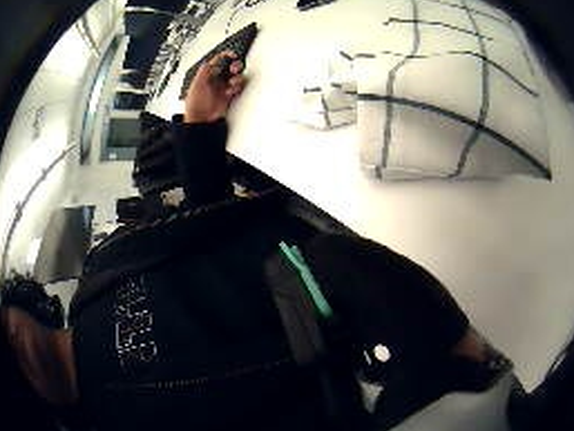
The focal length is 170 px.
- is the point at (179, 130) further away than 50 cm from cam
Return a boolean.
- false
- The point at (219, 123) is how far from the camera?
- approx. 27 cm
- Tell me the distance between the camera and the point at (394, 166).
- approx. 12 cm
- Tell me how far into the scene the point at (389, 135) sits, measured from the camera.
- approx. 11 cm
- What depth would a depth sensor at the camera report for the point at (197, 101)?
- approx. 23 cm
